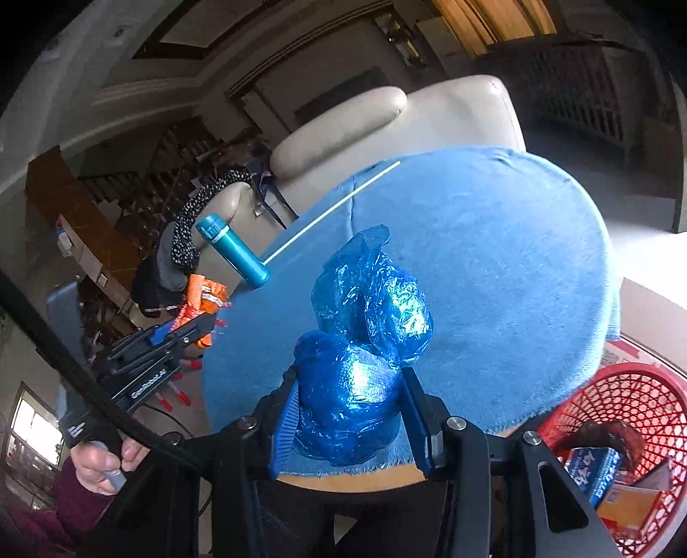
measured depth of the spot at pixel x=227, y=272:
1.16 m
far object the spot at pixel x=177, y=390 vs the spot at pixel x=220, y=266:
the spot at pixel x=177, y=390
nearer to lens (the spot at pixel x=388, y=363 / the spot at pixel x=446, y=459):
the spot at pixel x=446, y=459
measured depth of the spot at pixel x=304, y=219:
0.82 m
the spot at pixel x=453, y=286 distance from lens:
0.31 m
